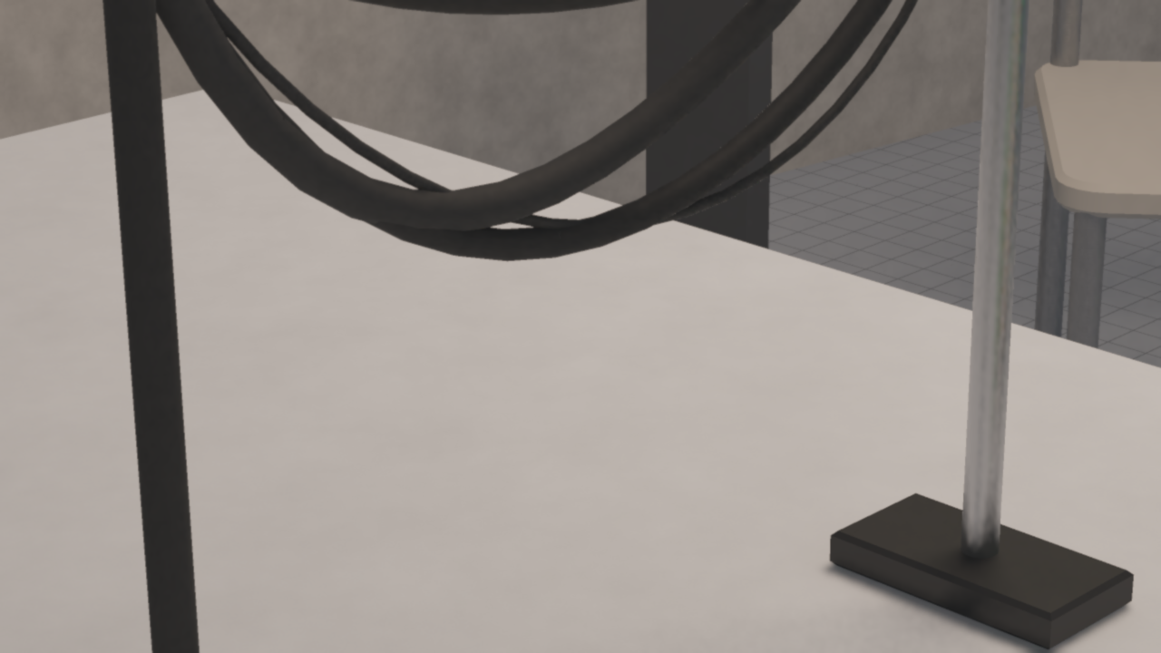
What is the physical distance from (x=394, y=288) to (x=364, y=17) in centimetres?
196.0

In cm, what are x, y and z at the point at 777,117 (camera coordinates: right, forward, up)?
(6.3, 82.2, 6.7)

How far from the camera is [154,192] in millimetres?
649

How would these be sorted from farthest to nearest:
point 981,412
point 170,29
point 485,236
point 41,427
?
point 41,427 > point 981,412 > point 485,236 > point 170,29

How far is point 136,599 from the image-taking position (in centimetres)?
97.9

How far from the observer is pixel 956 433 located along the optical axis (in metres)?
1.121

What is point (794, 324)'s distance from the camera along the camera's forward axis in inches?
49.11

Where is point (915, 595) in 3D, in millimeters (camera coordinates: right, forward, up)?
(127, 973, -102)

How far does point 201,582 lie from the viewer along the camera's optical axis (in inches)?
39.04

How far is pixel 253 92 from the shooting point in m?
0.664

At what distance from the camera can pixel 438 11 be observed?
70.8 centimetres

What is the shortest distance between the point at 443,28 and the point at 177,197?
188.3 cm

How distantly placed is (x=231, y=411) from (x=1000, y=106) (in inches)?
15.94

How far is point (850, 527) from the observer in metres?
0.998

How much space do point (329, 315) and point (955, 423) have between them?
32.0 centimetres

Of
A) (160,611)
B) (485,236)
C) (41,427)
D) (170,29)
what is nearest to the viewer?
(170,29)

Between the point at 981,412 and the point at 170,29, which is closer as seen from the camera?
the point at 170,29

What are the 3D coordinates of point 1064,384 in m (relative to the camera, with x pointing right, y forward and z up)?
(0.220, 1.172, -0.027)

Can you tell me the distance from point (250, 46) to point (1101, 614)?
1.438ft

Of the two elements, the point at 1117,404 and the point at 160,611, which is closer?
the point at 160,611

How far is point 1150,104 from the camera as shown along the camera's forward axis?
2420 millimetres
